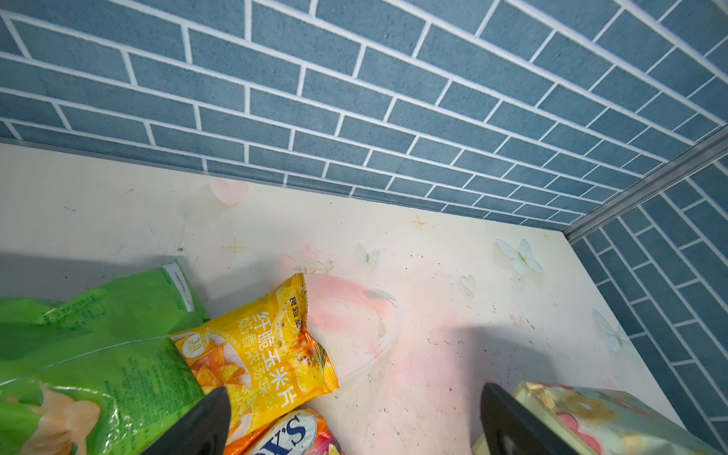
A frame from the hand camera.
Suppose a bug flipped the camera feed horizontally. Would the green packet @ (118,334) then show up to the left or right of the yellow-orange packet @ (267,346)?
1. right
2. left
1.
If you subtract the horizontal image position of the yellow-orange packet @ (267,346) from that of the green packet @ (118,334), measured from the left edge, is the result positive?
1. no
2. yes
1.
